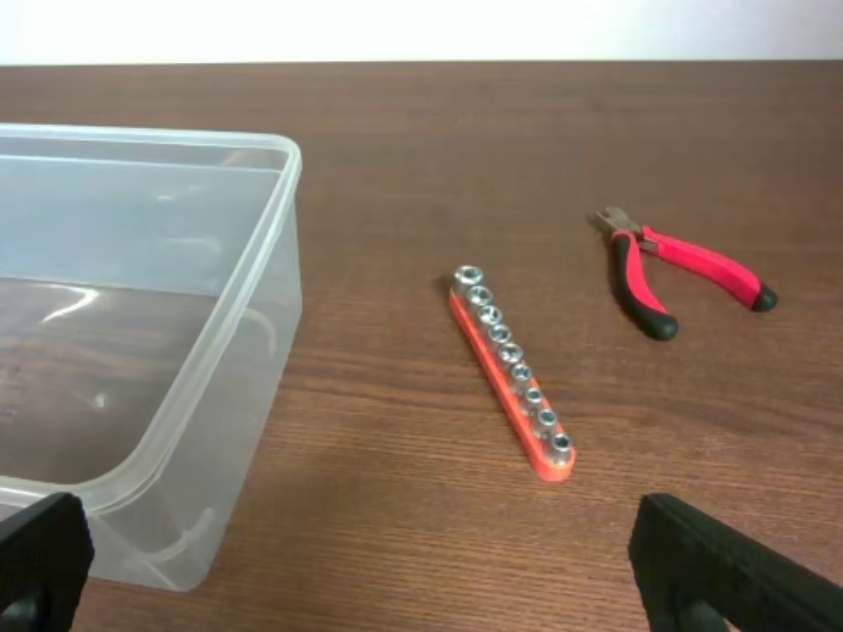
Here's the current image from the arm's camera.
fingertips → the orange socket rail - 17.0 cm.
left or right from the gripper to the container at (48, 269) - Left.
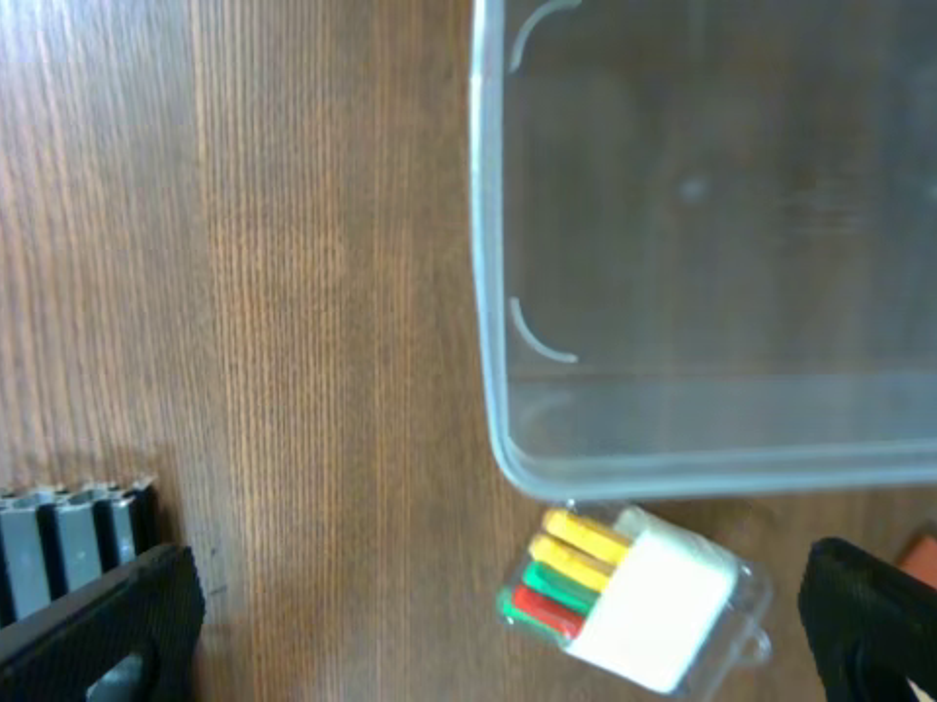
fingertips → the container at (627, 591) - 19.4 cm.
